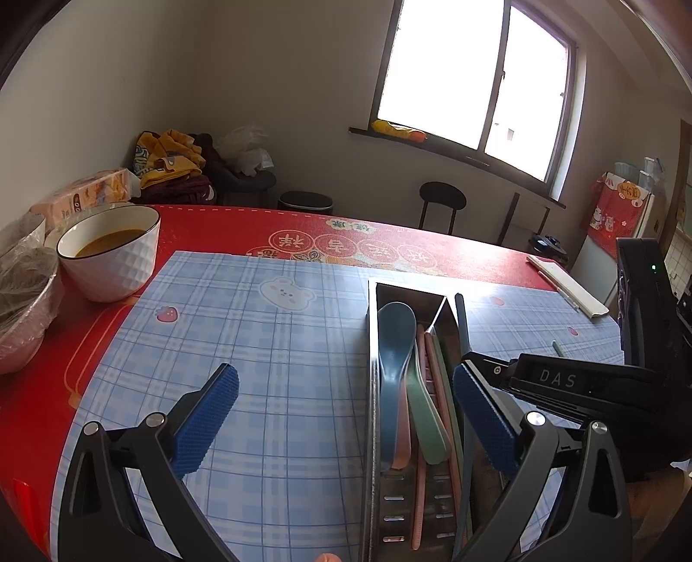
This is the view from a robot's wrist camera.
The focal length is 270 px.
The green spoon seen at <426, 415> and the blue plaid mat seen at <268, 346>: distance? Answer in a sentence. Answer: I'd say 15 centimetres.
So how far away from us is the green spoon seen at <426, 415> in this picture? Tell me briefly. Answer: Approximately 17 centimetres.
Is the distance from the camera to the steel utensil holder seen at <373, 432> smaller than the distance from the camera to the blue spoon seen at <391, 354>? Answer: Yes.
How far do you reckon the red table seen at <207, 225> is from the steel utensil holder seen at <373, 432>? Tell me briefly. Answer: Straight line: 42 centimetres.
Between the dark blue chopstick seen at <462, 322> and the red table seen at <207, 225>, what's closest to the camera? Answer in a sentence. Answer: The dark blue chopstick is closer to the camera.
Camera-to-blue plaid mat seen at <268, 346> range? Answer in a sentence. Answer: It's 23 centimetres away.
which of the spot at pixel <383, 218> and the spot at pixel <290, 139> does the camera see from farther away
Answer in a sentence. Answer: The spot at pixel <383, 218>, it's more distant.
